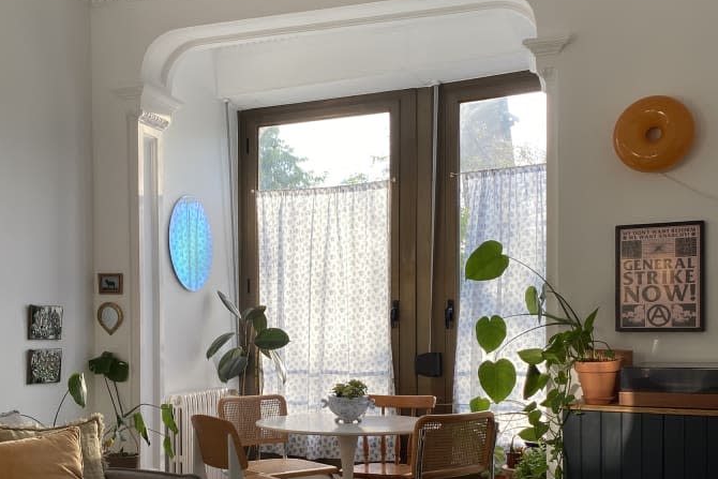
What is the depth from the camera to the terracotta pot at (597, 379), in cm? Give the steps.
Opposite edges: (598, 359), (598, 406)
True span parallel to the image plane ~ 18.5 cm
Apparent span = 406 - 359 = 47 px
Focal length ~ 850 px
Distance from the camera = focal length * true span / apparent span = 850 * 18.5 / 47 = 334.6 cm
